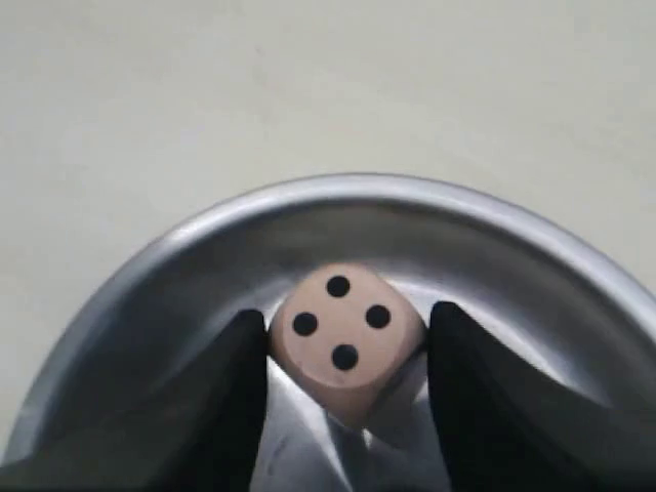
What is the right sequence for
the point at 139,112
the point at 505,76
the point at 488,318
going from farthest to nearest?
the point at 139,112
the point at 505,76
the point at 488,318

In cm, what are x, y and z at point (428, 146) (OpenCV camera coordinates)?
(3.8, -2.9, 18.6)

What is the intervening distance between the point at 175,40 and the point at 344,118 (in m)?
0.09

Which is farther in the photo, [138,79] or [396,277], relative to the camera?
[138,79]

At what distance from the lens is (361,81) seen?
0.663ft

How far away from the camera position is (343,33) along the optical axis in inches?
8.38

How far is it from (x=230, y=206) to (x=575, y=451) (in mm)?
105

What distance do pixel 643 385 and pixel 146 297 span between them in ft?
0.42

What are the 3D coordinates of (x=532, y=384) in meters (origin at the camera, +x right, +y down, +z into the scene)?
(0.033, 0.025, 0.081)

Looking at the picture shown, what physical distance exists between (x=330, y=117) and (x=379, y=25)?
0.05 metres

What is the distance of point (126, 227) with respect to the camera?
198 mm

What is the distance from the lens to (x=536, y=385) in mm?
81

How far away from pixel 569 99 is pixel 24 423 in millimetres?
198

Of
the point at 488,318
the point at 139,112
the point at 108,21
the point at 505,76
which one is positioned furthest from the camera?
the point at 108,21

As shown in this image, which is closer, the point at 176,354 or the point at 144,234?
the point at 176,354

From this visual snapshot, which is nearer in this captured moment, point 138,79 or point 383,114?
point 383,114

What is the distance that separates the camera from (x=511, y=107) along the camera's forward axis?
0.611 ft

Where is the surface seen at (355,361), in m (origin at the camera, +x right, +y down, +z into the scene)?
(0.005, 0.025, 0.095)

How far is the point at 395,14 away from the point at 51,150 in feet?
0.52

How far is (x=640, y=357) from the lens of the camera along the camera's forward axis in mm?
116

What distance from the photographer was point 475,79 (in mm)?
193

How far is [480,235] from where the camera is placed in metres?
0.13

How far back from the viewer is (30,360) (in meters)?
0.19
